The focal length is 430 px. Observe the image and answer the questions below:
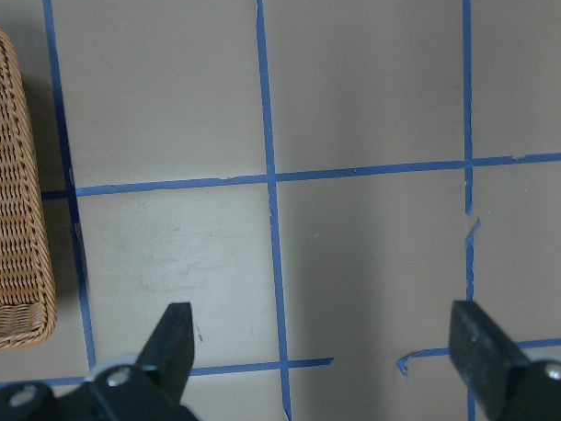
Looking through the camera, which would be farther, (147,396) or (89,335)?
(89,335)

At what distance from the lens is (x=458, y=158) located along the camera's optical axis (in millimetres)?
513

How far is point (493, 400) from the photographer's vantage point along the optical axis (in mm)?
111

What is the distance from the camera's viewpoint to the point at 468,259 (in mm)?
531

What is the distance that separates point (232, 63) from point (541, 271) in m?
0.46

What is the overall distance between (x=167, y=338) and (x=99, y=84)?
0.46 m

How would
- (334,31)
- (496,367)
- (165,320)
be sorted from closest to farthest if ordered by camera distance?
(496,367) → (165,320) → (334,31)

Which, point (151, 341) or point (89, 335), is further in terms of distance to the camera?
point (89, 335)

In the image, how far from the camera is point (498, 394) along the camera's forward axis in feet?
0.35

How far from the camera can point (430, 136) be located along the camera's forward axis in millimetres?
508

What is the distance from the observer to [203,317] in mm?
539

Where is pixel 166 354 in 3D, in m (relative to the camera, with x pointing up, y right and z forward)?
(-0.039, -0.031, 0.116)

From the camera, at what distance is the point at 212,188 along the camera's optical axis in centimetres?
51.6

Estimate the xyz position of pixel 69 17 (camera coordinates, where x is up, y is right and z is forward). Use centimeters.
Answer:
(21.8, -23.9, 48.8)

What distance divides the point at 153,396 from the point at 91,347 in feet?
1.69

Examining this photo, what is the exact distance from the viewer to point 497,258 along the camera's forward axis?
0.53 meters

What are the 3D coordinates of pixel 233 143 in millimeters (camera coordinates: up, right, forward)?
(79, -56, 509)

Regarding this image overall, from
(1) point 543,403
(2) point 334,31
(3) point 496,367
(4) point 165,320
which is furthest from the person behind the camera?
(2) point 334,31

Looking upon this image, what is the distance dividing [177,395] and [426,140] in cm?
45.5

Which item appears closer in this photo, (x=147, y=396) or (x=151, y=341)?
(x=147, y=396)

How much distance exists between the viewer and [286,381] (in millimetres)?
552

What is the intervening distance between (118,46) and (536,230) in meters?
0.55

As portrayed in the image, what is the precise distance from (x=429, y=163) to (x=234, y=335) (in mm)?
320
